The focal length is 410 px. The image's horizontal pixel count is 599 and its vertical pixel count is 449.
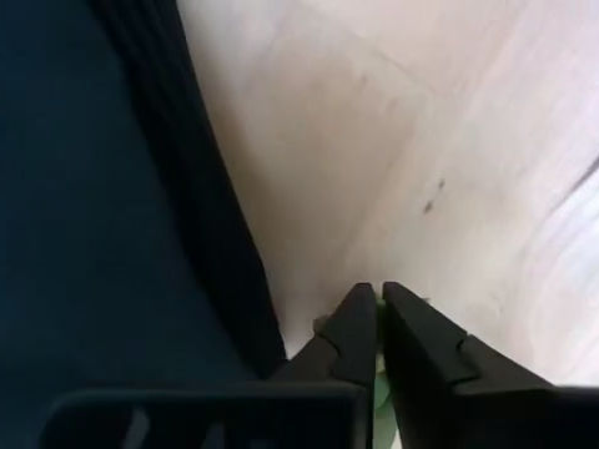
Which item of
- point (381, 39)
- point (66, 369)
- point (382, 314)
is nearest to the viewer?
point (382, 314)

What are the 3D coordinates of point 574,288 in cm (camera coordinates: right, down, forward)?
(9.5, 2.2, 13.1)

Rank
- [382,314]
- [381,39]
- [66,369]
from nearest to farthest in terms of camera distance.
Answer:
1. [382,314]
2. [381,39]
3. [66,369]

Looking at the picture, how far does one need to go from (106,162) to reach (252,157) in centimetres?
3.9

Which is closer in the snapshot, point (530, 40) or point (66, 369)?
point (530, 40)

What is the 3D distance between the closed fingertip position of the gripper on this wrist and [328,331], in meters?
0.036

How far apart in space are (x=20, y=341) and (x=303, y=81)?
4.41 inches

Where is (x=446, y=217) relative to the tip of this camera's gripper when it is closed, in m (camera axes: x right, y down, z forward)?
(0.027, -0.022, 0.013)

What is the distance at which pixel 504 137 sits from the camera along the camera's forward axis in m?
0.115

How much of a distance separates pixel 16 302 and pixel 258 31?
10.3 cm

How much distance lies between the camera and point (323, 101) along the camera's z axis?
11.0 cm

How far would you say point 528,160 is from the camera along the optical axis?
11.7 centimetres

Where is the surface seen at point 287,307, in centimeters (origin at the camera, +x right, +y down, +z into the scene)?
(-0.3, 2.6, 12.7)

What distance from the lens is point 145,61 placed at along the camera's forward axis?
0.105 metres

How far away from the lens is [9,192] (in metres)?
0.114

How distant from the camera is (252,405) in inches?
1.38

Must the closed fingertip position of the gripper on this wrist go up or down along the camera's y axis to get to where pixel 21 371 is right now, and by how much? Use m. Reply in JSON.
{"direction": "down", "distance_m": 0.024}

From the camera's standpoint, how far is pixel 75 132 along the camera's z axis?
0.111 metres

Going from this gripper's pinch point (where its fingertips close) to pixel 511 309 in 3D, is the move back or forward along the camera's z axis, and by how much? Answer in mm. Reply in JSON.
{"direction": "forward", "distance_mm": 24}

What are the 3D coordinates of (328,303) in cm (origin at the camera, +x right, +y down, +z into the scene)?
(0.9, 2.5, 12.7)

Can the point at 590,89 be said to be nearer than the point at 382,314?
No

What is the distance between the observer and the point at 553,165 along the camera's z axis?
4.66 inches

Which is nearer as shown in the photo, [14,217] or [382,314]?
[382,314]

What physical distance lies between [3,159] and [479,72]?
0.131 meters

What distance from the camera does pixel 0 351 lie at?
125 millimetres

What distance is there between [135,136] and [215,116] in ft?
0.073

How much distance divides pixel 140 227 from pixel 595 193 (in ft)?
0.460
